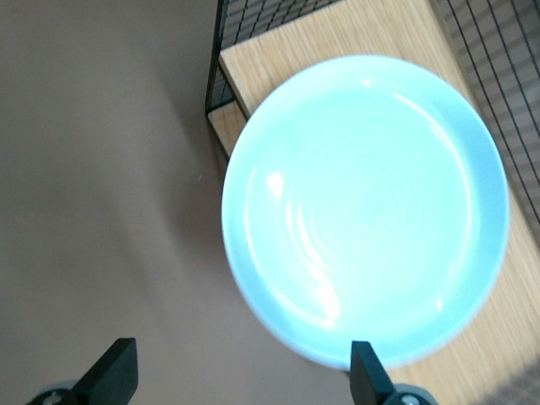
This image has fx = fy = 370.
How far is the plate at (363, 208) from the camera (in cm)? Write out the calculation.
Actual span ≈ 17.2 cm
Edge pixels: (222, 217), (509, 206)
Span in the image = √((509 - 222)² + (217 - 206)²) = 287 px
Distance = focal length × actual span / span in the image = 370 × 17.2 / 287 = 22.2 cm
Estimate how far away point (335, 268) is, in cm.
21.8
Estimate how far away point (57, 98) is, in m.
0.34
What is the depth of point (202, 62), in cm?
37.2
